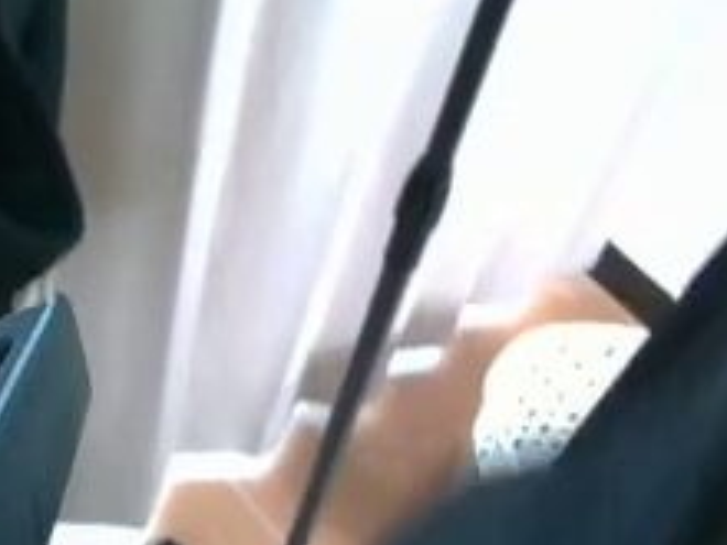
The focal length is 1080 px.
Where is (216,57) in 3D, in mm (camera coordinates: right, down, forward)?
(-115, -168, 866)

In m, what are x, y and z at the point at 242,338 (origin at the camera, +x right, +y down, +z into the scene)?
(-0.143, 0.080, 1.277)

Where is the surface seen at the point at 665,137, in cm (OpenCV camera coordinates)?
(47.6, -21.2, 168.6)

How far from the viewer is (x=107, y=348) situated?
3.504 ft

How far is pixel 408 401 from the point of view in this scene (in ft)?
5.588

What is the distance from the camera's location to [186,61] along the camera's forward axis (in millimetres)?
849

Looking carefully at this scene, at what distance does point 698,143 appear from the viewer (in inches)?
66.83

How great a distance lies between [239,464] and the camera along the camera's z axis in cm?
152.4

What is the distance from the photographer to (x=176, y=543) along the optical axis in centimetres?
141.3

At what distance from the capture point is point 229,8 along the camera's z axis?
0.838 m

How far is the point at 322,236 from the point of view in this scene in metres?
1.196

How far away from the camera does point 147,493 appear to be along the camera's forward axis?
1304 millimetres
